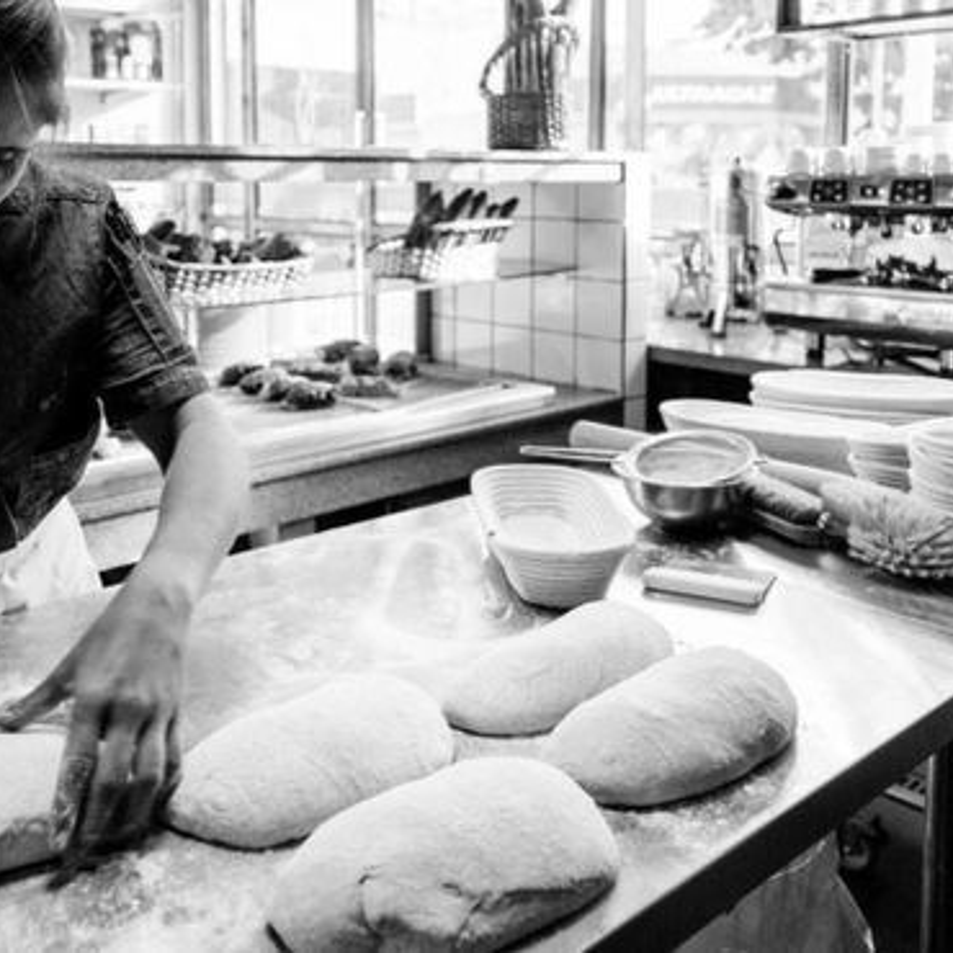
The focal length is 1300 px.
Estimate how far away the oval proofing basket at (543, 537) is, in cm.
165.4
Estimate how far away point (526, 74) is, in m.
3.385
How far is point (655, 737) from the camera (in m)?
1.109
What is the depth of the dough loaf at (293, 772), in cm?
106.8
